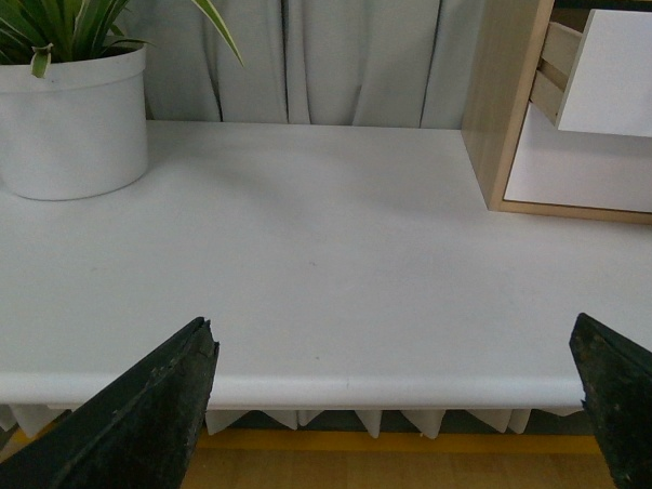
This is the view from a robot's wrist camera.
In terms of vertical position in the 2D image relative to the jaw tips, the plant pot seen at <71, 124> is further up.
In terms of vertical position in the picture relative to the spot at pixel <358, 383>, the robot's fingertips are further up.
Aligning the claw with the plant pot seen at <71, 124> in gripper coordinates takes 26 centimeters to the left and 3 centimeters down.
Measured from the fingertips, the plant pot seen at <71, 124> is 41 centimeters away.
